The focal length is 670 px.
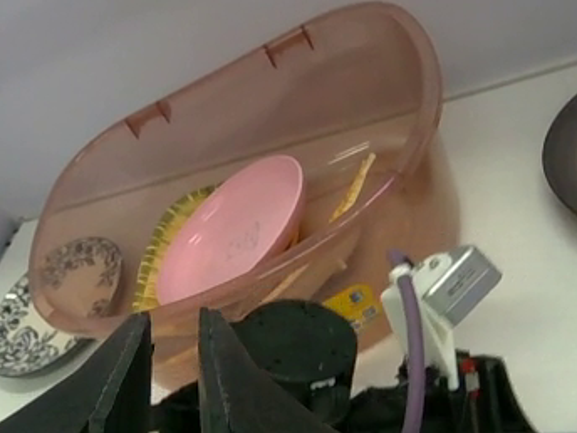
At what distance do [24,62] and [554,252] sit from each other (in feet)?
2.195

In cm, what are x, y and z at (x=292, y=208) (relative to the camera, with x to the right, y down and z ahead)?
(0.2, -0.7, 61.7)

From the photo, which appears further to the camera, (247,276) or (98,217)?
(98,217)

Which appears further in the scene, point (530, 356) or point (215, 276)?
point (215, 276)

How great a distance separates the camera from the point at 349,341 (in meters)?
0.302

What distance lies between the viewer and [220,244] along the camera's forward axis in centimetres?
66.8

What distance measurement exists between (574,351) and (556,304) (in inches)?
1.67

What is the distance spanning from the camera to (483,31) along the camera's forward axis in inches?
28.04

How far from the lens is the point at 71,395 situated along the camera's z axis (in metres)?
0.091

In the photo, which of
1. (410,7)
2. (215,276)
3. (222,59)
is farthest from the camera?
(222,59)

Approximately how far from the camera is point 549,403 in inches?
18.43

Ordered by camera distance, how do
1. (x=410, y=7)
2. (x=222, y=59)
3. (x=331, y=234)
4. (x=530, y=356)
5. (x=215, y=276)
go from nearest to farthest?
(x=331, y=234), (x=530, y=356), (x=215, y=276), (x=410, y=7), (x=222, y=59)

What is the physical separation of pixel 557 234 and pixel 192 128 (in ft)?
1.256

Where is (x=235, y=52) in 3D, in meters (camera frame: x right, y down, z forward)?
(-0.064, -0.190, 0.779)

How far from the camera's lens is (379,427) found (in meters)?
0.350

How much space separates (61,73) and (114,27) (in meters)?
0.116

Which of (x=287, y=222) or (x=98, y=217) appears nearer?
(x=287, y=222)

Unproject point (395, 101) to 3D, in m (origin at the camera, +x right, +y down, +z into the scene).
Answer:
(0.108, -0.119, 0.715)

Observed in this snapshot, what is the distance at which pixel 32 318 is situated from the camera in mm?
818

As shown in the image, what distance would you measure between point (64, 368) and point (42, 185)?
388 mm

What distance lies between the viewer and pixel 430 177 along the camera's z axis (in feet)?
1.645

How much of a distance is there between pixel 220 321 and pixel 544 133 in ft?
1.898

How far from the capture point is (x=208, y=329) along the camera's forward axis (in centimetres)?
12.9
